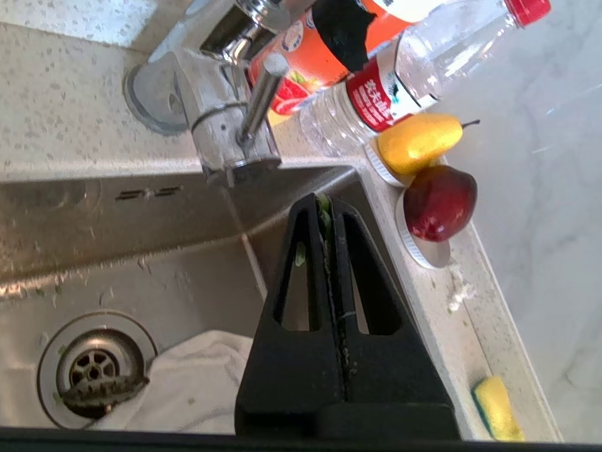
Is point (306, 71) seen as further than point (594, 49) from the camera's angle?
No

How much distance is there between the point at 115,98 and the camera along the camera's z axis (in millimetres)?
279

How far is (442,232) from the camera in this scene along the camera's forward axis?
46.7 cm

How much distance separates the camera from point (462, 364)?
487mm

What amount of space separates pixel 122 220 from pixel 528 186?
1.489 ft

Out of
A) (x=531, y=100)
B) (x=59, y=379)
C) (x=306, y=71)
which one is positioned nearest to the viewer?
(x=306, y=71)

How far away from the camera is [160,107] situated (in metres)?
0.28

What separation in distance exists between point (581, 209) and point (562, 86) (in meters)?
0.14

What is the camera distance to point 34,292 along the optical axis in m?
0.40

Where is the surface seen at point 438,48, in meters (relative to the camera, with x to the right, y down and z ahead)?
(0.110, -0.144, 0.330)

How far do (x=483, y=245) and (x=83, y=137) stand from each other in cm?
47.4

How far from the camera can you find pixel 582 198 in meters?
0.46

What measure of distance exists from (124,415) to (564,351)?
0.51 meters

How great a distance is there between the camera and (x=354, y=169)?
46.4 cm

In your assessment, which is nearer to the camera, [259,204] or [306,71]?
[306,71]

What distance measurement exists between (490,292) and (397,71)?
330mm

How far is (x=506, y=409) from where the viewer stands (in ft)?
1.57

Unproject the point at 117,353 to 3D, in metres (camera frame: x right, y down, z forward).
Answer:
(-0.206, 0.142, 0.442)

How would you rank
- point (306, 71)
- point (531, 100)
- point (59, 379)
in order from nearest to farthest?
1. point (306, 71)
2. point (59, 379)
3. point (531, 100)

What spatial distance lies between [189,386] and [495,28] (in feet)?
1.51

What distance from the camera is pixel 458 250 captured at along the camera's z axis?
53.2 centimetres

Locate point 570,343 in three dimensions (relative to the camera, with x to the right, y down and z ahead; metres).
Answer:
(0.319, 0.139, 0.484)

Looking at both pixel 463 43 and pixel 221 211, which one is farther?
pixel 221 211
